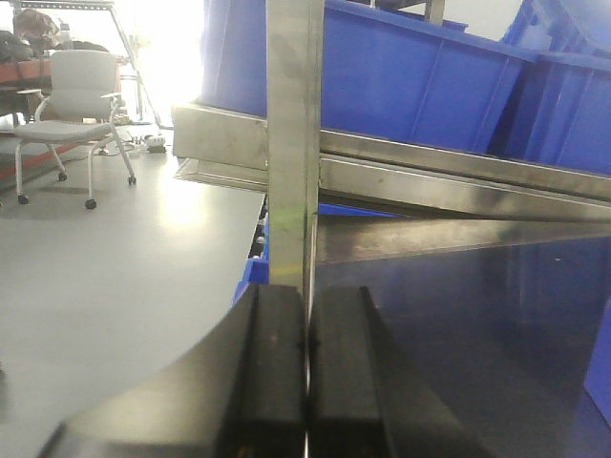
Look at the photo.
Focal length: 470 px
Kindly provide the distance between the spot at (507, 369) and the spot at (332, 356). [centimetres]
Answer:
28.7
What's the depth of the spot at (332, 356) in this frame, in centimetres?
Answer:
8.7
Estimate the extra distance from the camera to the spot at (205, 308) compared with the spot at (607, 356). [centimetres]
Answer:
149.7
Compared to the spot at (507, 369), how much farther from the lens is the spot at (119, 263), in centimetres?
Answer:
178.8
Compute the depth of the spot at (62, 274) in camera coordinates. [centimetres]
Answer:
202.1
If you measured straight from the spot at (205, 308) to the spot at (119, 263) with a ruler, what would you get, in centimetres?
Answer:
57.3
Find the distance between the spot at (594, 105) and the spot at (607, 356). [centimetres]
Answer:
47.6
